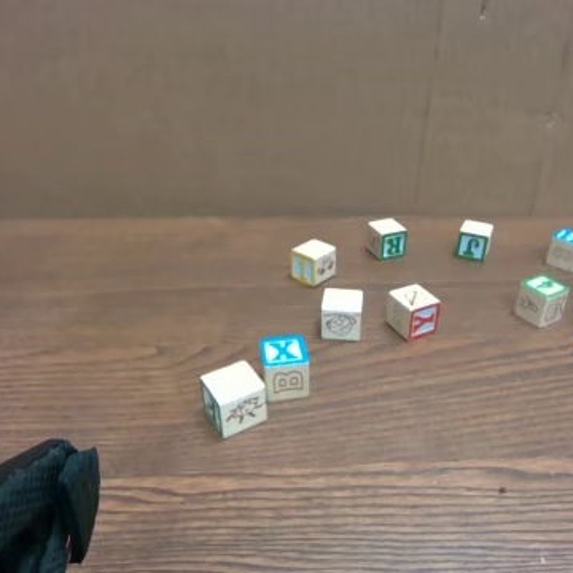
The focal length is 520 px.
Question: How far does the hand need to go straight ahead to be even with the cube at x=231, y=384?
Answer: 18.7 cm

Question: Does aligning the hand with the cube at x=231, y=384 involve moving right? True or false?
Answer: false

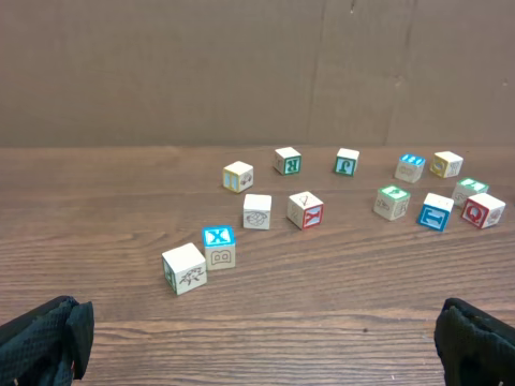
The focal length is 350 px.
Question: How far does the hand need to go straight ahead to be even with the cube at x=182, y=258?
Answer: 18.7 cm

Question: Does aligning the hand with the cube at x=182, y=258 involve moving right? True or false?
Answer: false

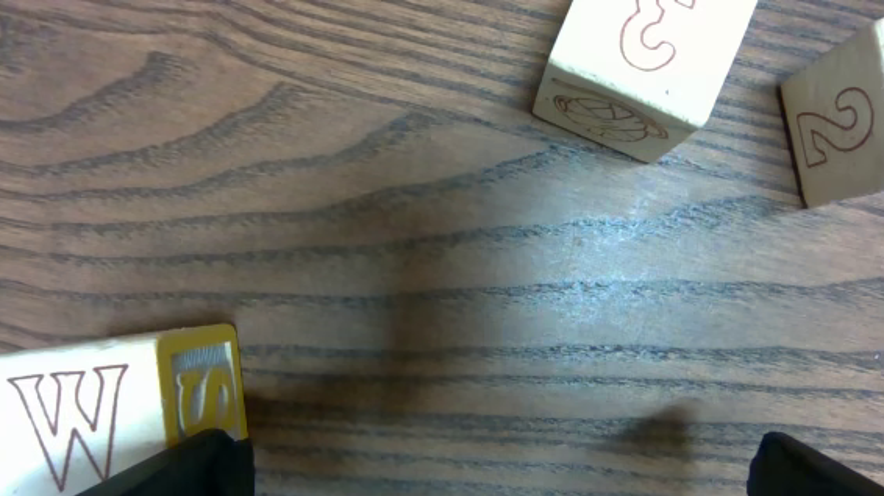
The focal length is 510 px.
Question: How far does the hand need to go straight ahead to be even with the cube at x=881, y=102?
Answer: 2.6 cm

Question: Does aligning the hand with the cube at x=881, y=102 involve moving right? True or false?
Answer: true

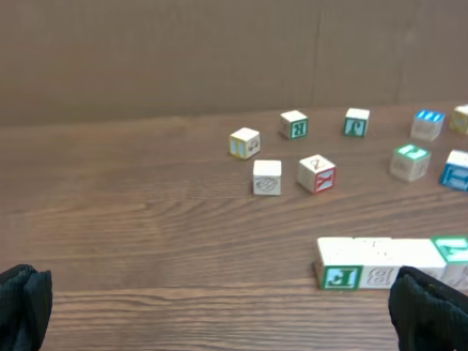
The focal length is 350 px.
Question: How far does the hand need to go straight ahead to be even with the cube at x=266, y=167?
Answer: 28.2 cm

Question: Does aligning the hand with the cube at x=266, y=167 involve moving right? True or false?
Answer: true

